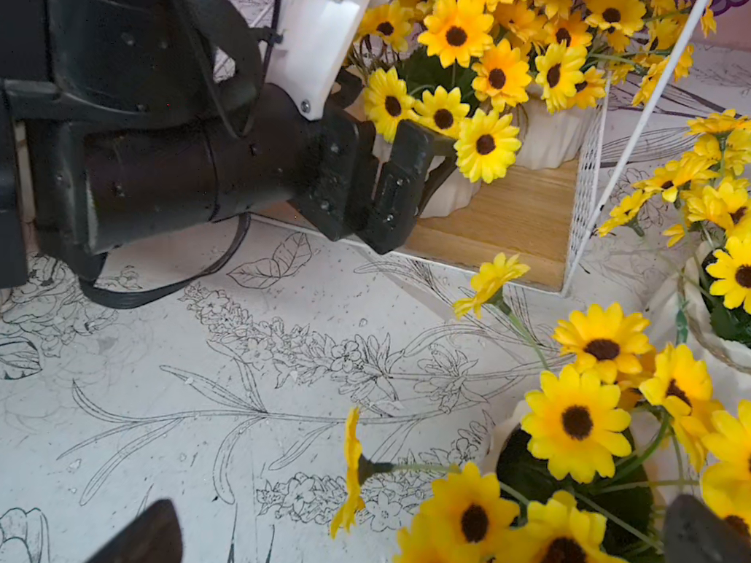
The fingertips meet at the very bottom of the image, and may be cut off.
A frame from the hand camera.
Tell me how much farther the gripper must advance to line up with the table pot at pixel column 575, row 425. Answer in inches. About 3.1 in
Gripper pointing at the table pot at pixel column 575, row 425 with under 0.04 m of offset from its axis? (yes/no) No
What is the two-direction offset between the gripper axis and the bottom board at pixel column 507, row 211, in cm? Right 6.7 cm; down 6.9 cm
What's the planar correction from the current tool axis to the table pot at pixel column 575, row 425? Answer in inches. Right 2.3 in; down 2.1 in
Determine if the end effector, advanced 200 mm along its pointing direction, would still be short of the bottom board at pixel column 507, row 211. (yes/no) Yes
